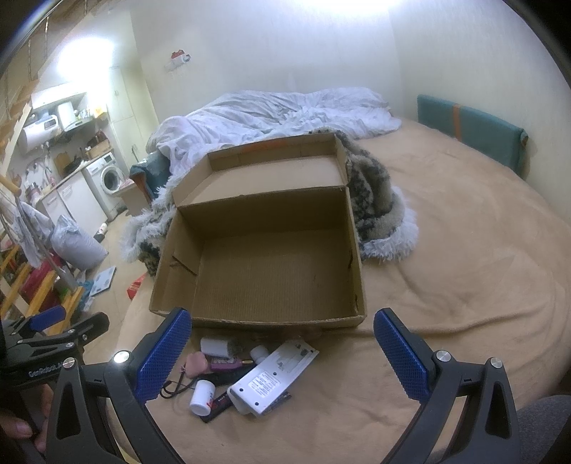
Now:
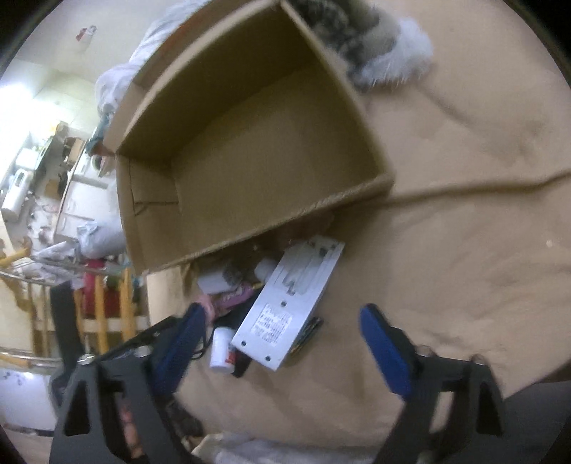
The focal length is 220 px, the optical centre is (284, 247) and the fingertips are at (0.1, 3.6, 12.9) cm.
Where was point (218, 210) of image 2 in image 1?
[231, 299]
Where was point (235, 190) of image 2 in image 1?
[251, 292]
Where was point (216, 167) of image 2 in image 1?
[242, 268]
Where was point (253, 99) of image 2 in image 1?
[289, 234]
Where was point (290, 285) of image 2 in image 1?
[280, 364]
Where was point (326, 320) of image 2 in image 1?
[294, 396]
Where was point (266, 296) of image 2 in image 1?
[264, 365]
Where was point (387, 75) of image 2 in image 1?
[380, 252]
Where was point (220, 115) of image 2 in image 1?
[260, 232]
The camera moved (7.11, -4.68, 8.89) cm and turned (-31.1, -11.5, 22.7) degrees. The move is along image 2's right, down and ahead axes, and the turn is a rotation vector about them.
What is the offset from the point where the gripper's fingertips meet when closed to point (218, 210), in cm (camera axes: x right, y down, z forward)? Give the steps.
Match in image 1: (231, 299)
Lens distortion: small
Corrected for the turn = (231, 299) rotated by (31.1, 11.5, -22.7) degrees = (276, 187)
Disparity in x = 276 − 218 = 58 px
Pixels from centre = 276 − 284 = -8 px
Depth = (focal length × move right − pixels from centre × move ahead) / disparity = (220 × 7.11 − (-8) × 8.89) / 58 = (1564.2 − (-71.12)) / 58 = 1635.32 / 58 = 28.2 cm
Right of the camera ≈ -8.7 cm
Down from the camera ≈ -4.9 cm
Offset = (right, down, depth) − fingertips = (-8.7, -4.9, 28.2) − (0.1, 3.6, 12.9) = (-8.8, -8.5, 15.3) cm
Is that point where the fingertips would close? no
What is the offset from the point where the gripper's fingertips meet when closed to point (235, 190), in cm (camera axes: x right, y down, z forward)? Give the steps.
Match in image 1: (251, 292)
Lens distortion: small
Corrected for the turn = (251, 292) rotated by (31.1, 11.5, -22.7) degrees = (291, 173)
Disparity in x = 291 − 235 = 56 px
Pixels from centre = 291 − 284 = 7 px
Depth = (focal length × move right − pixels from centre × move ahead) / disparity = (220 × 7.11 − 7 × 8.89) / 56 = (1564.2 − 62.23) / 56 = 1501.97 / 56 = 26.8 cm
Right of the camera ≈ -6.2 cm
Down from the camera ≈ -7.2 cm
Offset = (right, down, depth) − fingertips = (-6.2, -7.2, 26.8) − (0.1, 3.6, 12.9) = (-6.3, -10.8, 13.9) cm
Is that point where the fingertips would close? no
